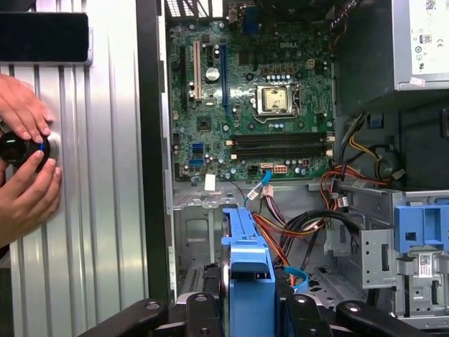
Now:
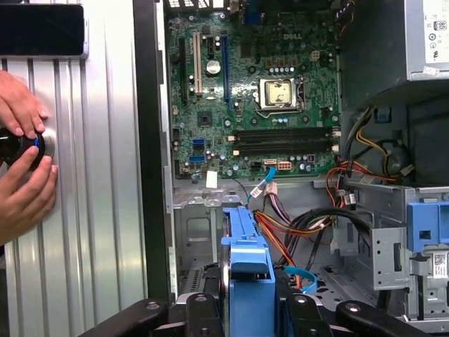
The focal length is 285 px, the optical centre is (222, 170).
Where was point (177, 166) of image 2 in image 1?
[176, 169]
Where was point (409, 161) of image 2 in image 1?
[400, 165]
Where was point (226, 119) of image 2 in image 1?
[225, 124]
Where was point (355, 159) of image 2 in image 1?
[348, 163]
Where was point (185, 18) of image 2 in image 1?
[186, 27]
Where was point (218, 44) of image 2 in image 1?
[217, 52]
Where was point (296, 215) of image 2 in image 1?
[291, 217]
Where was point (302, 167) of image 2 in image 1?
[297, 171]
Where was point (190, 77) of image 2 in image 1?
[190, 83]
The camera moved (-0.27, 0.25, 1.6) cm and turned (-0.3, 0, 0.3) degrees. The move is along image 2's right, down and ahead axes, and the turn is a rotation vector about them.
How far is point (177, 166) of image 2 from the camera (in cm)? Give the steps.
Match in image 1: (176, 169)
Lens distortion: small
Corrected for the turn = (176, 169) rotated by (0.3, 0, -0.3) degrees = (176, 168)
Disparity in y = 168 − 166 = 2 px, too small to triangulate
Estimated depth ≈ 41.8 cm
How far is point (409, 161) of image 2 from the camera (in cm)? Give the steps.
Match in image 1: (400, 165)
Lens distortion: small
Corrected for the turn = (400, 165) rotated by (0.3, 0, -0.3) degrees = (400, 163)
Disparity in x = 400 − 409 = -9 px, too small to triangulate
Estimated depth ≈ 42.0 cm
